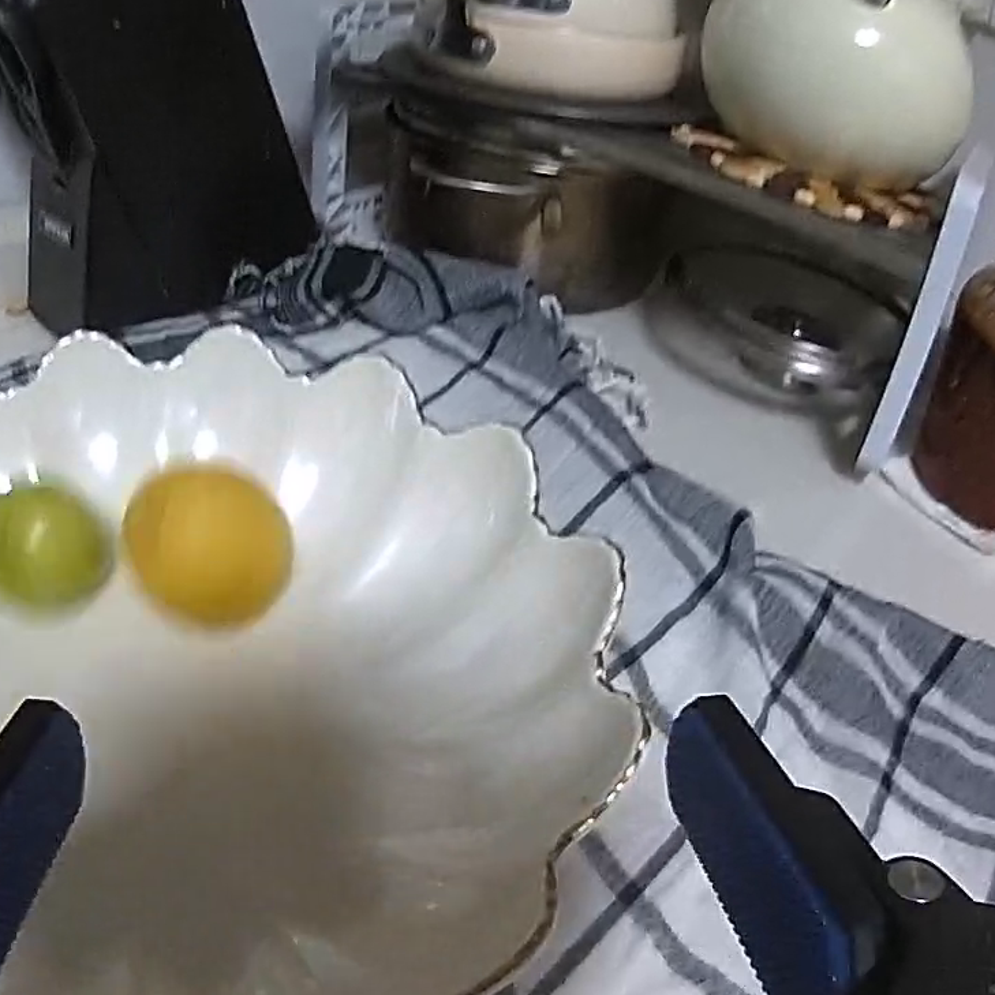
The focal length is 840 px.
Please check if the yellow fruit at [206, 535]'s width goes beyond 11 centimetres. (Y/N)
N
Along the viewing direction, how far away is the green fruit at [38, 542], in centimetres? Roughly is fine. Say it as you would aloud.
Twenty-eight centimetres
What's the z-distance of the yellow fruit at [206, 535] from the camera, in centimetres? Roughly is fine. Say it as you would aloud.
Twenty-eight centimetres
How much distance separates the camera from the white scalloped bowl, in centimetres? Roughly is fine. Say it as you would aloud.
Twenty-four centimetres
